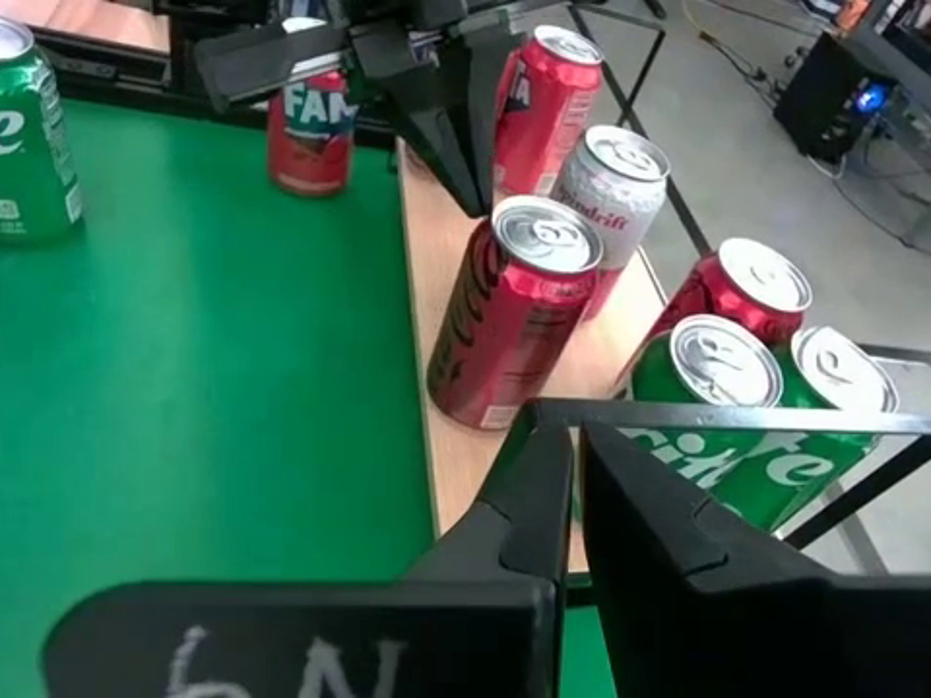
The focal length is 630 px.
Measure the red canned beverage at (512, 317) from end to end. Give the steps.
True size ≈ 12.8 cm
Opposite edges: (473, 425), (554, 203)
Size in the image = sqrt((554 - 473)^2 + (425 - 203)^2) = 236 px
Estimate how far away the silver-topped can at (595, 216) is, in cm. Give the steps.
True size ≈ 6.0 cm
Opposite edges: (554, 192), (639, 242)
Size in the image = sqrt((639 - 554)^2 + (242 - 192)^2) = 99 px
Depth = focal length * true size / size in the image = 630 * 6.0 / 99 = 38.2 cm
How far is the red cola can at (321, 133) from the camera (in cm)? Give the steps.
True size ≈ 6.3 cm
Opposite edges: (268, 133), (353, 133)
Size in the image = 353 - 268 = 85 px
Depth = focal length * true size / size in the image = 630 * 6.3 / 85 = 46.7 cm
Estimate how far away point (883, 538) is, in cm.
160.8
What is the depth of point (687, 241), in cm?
228.9
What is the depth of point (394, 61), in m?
0.248
